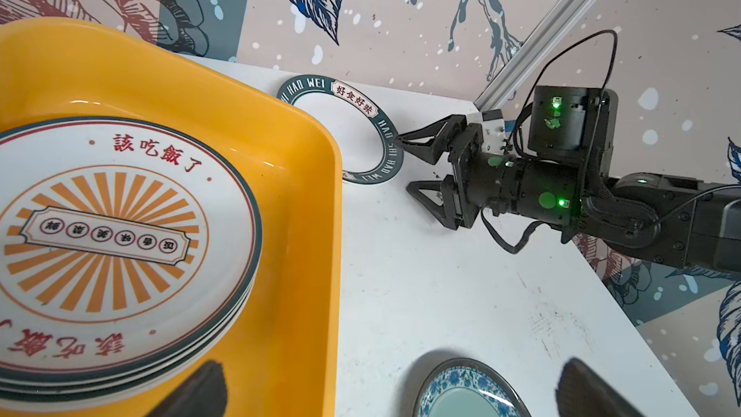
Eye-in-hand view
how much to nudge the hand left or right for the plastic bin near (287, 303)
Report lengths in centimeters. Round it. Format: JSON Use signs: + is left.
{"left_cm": 8}
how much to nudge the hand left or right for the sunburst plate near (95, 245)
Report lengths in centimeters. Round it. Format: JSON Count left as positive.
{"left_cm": 19}
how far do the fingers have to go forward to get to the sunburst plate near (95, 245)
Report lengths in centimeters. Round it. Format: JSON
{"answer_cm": 12}
